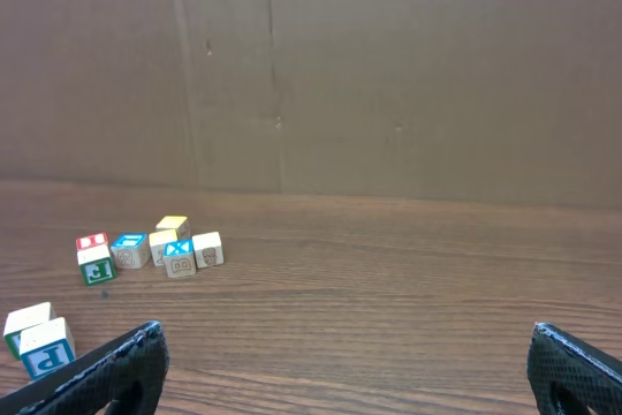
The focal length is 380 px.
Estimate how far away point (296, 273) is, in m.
0.435
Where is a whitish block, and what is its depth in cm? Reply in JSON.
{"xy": [206, 241], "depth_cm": 44.0}
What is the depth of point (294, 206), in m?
0.598
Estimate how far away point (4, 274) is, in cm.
42.4
